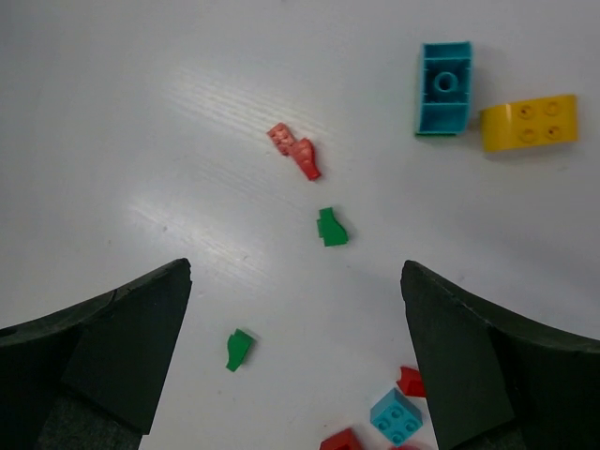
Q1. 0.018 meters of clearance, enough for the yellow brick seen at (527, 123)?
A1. no

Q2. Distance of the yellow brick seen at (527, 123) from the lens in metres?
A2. 0.251 meters

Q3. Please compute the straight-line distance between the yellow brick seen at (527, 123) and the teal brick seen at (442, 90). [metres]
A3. 0.061 meters

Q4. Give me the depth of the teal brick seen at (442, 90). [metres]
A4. 0.259 meters

